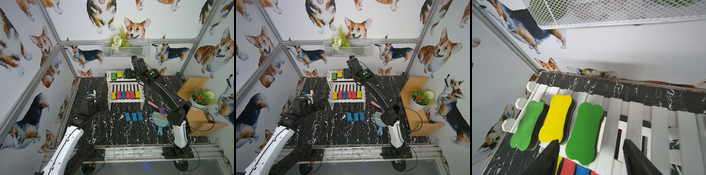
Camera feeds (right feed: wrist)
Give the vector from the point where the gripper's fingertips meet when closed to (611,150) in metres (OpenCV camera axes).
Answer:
(0.023, 0.028, 0.039)

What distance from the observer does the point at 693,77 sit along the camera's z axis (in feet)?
1.241

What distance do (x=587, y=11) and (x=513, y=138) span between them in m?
0.242

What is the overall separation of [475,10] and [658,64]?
0.767 m

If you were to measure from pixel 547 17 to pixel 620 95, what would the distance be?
0.385 meters

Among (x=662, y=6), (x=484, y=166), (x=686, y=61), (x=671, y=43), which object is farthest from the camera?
(x=484, y=166)

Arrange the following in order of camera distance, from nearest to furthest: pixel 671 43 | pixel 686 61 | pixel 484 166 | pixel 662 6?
pixel 662 6 → pixel 671 43 → pixel 686 61 → pixel 484 166

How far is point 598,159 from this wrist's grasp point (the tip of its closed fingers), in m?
0.055

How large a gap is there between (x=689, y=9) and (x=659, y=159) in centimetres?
20.2

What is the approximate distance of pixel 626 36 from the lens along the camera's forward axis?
0.334 m

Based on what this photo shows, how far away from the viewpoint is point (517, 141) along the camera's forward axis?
0.491 ft

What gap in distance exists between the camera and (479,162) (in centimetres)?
50.0

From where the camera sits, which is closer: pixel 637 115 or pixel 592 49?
pixel 637 115

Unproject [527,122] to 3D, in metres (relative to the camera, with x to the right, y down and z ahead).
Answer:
(-0.100, 0.052, 0.162)

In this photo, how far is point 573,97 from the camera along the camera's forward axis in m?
0.190

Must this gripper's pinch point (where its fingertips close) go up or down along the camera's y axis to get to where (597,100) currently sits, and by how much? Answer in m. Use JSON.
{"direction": "up", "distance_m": 0.031}

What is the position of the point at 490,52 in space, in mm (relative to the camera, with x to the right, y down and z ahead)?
(-476, -159, 490)

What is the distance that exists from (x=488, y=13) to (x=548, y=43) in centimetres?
26.6

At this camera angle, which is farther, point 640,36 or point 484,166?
point 484,166

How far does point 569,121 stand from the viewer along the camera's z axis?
161mm

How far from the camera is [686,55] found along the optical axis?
32.1cm

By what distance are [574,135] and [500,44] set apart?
2.115ft

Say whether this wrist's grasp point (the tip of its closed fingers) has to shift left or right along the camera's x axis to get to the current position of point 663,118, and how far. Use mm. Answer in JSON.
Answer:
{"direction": "right", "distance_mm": 97}

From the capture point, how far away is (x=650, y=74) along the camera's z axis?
1.430ft

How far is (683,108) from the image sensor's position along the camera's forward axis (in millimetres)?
370

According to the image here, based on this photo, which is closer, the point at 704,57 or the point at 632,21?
the point at 632,21

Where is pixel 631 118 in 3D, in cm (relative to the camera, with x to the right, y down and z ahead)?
(6.4, 4.3, 14.5)
